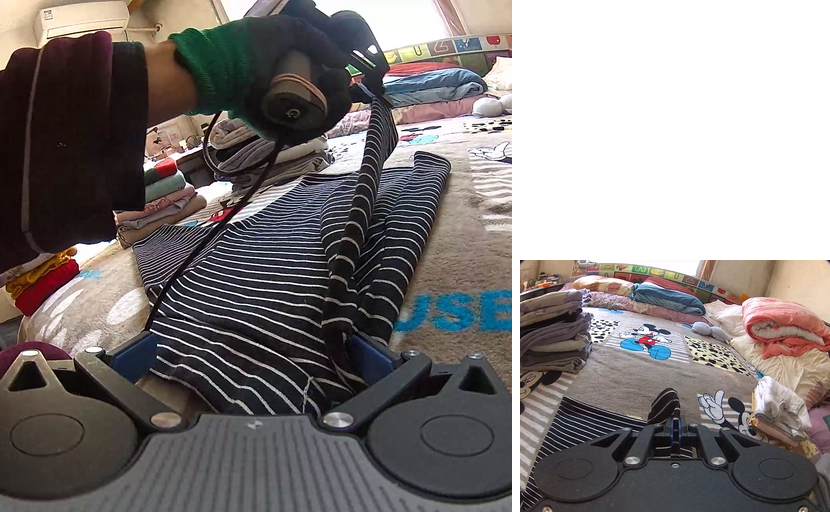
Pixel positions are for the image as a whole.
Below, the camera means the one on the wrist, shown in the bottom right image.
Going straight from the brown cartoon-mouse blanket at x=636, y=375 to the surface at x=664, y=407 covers 215 millimeters.
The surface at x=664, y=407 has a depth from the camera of 162 millimeters.
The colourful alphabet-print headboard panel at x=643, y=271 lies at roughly 1069 millimeters from the camera.
